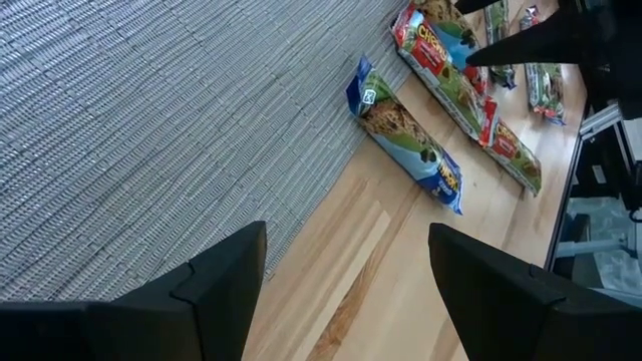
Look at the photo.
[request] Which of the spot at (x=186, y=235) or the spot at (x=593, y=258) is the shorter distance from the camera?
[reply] the spot at (x=186, y=235)
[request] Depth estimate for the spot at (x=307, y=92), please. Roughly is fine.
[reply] about 181 mm
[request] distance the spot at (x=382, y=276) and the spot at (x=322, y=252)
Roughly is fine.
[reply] about 51 mm
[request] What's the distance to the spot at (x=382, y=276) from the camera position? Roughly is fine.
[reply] about 207 mm
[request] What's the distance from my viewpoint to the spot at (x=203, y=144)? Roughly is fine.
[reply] about 143 mm
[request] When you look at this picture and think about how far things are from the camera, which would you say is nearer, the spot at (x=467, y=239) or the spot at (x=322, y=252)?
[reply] the spot at (x=467, y=239)
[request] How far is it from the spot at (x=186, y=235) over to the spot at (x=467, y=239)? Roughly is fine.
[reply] about 108 mm
